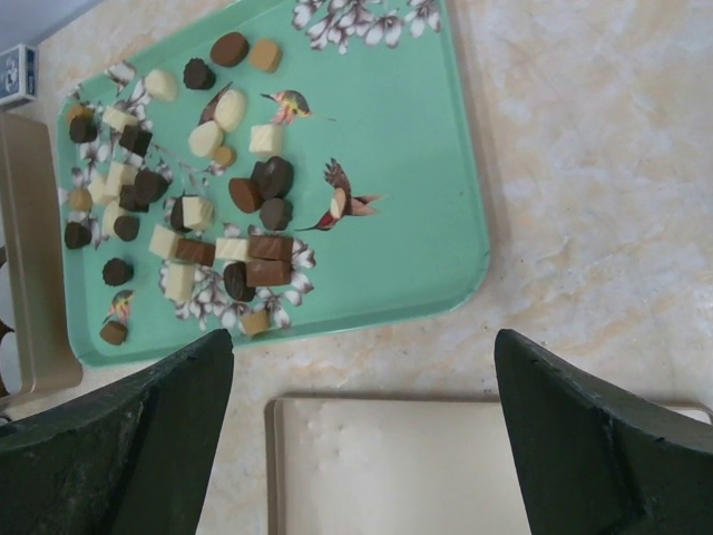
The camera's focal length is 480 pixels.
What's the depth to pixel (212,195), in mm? Approx. 452 millimetres.
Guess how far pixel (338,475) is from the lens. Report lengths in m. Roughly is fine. Approx. 0.38 metres.
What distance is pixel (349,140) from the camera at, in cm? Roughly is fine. Approx. 39 centimetres.
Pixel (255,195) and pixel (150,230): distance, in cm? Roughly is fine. Approx. 15 centimetres.
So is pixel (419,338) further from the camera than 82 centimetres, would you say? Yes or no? No.
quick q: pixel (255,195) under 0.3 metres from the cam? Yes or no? No.
